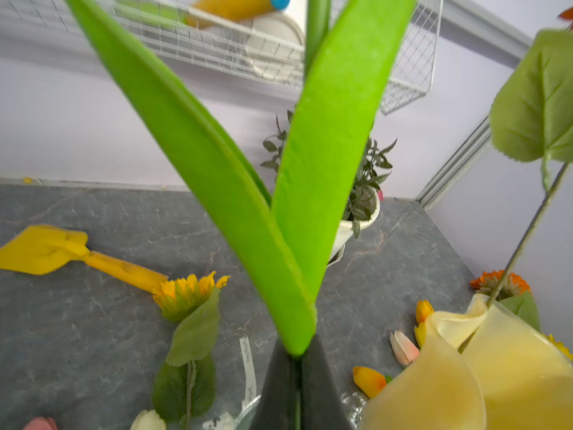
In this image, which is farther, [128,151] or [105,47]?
[128,151]

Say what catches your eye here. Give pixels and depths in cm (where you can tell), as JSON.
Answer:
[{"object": "white tulip", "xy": [148, 420]}, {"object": "yellow sunflower", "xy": [187, 294], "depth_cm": 28.8}]

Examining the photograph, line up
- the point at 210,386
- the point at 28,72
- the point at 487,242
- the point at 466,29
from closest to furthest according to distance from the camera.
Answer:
the point at 210,386 < the point at 28,72 < the point at 466,29 < the point at 487,242

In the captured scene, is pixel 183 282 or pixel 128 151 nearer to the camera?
pixel 183 282

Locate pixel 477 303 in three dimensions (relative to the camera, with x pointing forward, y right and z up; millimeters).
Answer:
(193, 154, -67)

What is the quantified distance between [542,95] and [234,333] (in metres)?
0.385

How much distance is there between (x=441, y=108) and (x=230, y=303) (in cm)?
58.8

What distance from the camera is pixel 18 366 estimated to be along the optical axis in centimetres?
25.3

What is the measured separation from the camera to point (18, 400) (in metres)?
0.239

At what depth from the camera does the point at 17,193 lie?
363 mm

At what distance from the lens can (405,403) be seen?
192 millimetres

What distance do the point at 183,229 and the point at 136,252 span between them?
74 mm

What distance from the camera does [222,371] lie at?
0.302m

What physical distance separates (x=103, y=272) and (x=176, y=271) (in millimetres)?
89

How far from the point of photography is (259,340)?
0.338 meters

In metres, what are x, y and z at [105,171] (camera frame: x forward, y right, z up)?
(0.430, -0.316, 0.072)

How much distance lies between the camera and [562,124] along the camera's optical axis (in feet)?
0.556

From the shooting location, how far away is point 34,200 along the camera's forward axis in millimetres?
365
